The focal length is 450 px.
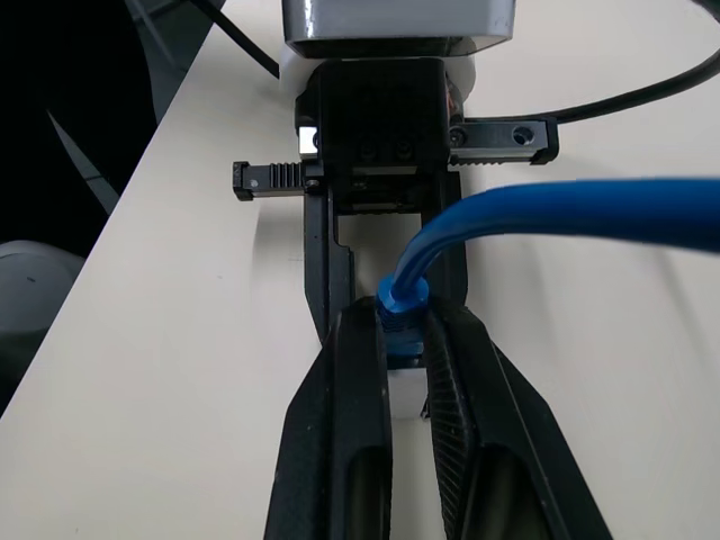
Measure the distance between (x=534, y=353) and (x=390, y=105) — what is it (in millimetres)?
107

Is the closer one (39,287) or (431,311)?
(431,311)

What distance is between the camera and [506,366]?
7.2 cm

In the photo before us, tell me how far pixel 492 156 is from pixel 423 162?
0.031 meters

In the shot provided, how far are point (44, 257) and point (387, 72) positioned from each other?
11.28 inches

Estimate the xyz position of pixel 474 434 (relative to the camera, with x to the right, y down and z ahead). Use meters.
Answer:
(0.016, 0.022, 0.060)

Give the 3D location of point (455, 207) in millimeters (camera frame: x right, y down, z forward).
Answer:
(13, -8, 60)

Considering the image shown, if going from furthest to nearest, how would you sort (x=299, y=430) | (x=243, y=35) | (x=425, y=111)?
(x=243, y=35)
(x=425, y=111)
(x=299, y=430)

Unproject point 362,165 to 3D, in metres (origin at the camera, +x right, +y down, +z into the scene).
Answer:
(0.002, -0.029, 0.122)

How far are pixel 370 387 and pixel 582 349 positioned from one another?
0.134 m

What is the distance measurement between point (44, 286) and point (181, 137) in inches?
6.04

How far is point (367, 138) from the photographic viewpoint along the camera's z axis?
4.76 inches

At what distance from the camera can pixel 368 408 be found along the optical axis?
63mm

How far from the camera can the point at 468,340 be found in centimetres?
7.4

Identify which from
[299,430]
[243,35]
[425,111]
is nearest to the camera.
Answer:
[299,430]

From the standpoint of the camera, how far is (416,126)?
0.121 meters

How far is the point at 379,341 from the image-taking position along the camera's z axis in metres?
0.076

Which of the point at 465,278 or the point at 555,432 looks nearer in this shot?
the point at 555,432

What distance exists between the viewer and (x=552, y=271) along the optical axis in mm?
183

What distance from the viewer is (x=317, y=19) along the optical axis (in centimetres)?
7.6

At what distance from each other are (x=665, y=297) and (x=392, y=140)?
13.7cm

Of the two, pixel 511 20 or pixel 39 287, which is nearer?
pixel 511 20

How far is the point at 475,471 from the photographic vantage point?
0.060 metres
